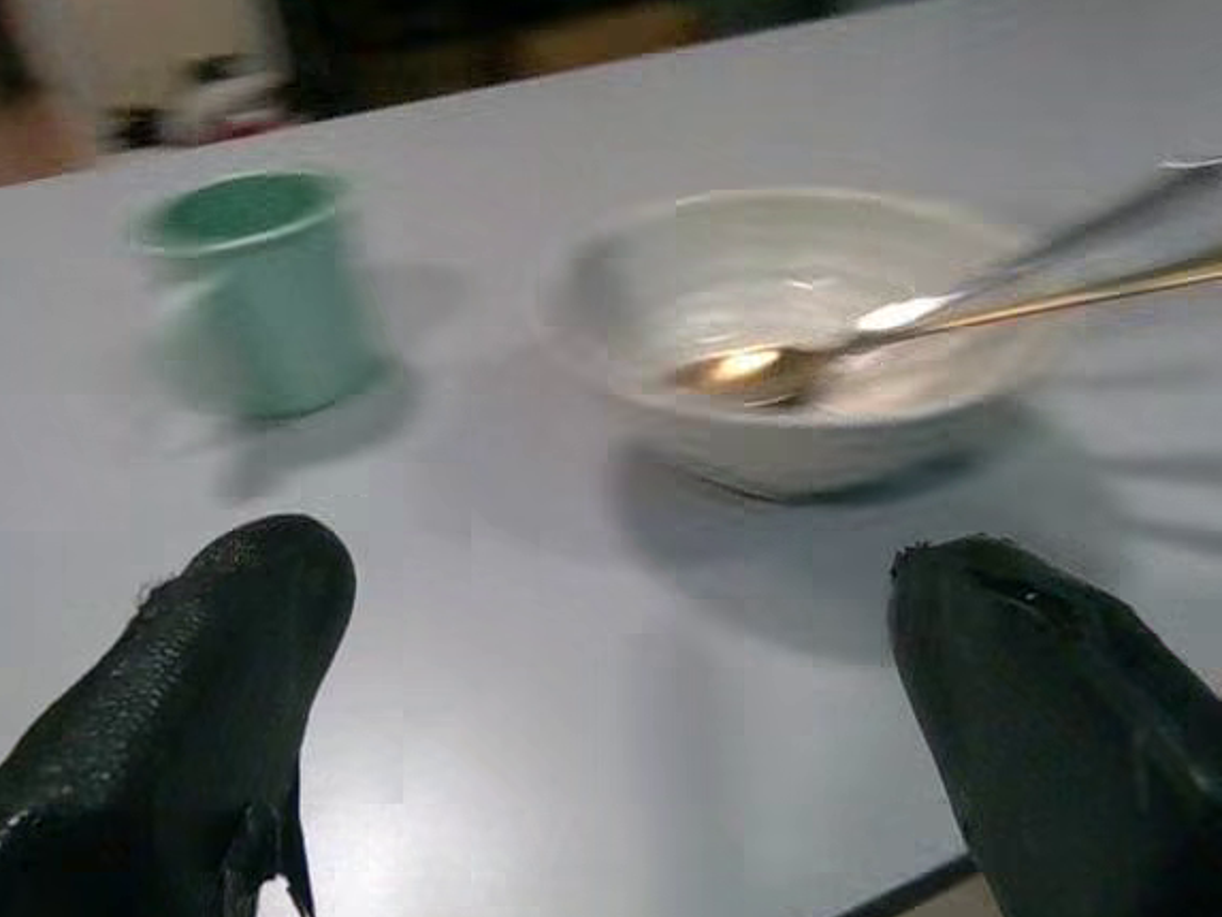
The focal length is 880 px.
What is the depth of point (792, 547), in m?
0.269
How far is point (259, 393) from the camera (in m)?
0.354
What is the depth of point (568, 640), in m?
0.252
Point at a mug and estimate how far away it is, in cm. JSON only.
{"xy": [263, 295], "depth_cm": 32.5}
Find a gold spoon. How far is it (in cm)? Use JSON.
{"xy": [760, 374], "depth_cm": 31.3}
